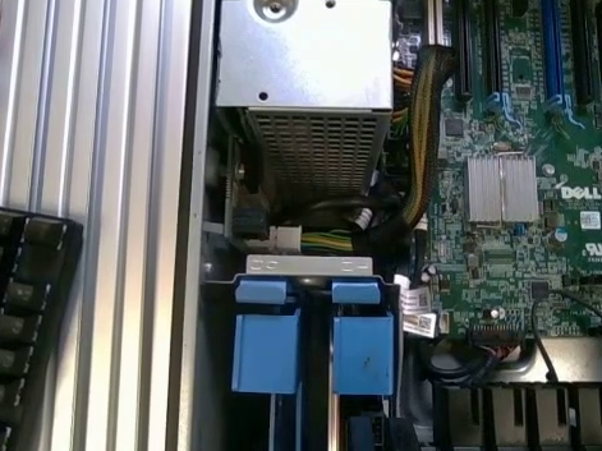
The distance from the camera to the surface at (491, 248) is 30.8 cm.
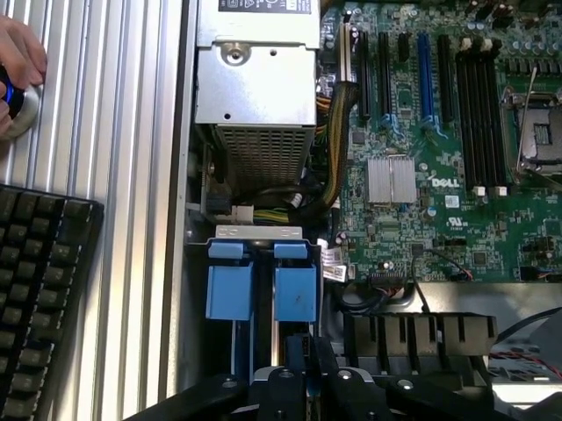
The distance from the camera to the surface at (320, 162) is 31.6 cm.
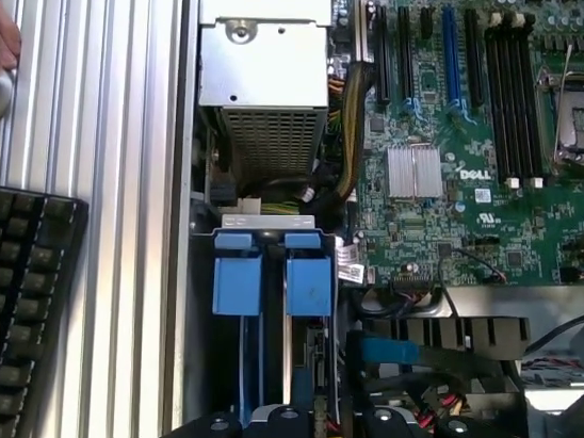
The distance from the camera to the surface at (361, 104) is 27.5 cm.
